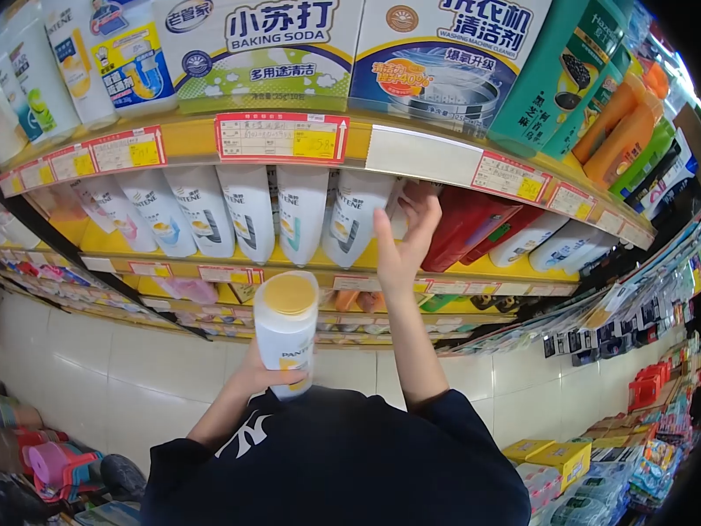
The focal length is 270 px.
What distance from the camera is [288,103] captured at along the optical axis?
0.510ft

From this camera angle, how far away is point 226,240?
36.1 centimetres

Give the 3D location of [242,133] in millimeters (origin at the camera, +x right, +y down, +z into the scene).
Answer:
(-75, -94, 165)

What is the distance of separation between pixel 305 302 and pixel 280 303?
0.071 ft

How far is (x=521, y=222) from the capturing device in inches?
12.78

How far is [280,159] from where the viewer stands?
0.612 feet

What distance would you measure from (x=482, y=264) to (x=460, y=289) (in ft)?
0.212

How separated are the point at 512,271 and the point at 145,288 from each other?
901 mm

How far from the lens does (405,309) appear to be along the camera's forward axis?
12.14 inches

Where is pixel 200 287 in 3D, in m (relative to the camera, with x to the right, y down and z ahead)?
(-0.324, 0.053, 0.518)

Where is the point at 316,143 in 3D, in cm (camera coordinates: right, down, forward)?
(-2.3, -8.6, 17.9)

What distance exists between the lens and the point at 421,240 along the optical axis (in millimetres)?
271

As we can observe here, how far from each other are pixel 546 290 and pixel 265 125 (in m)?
0.660

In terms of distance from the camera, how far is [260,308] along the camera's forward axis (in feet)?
0.701

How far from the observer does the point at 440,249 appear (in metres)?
0.384

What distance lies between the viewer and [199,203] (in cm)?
27.3
